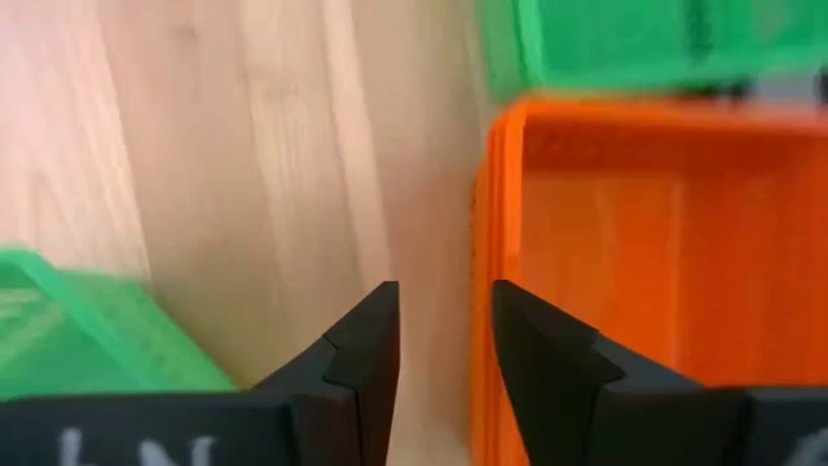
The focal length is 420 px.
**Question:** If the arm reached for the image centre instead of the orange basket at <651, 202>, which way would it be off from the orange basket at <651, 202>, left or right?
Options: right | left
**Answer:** left

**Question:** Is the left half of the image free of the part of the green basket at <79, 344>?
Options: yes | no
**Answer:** no

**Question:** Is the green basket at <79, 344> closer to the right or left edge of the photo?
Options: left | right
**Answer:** left

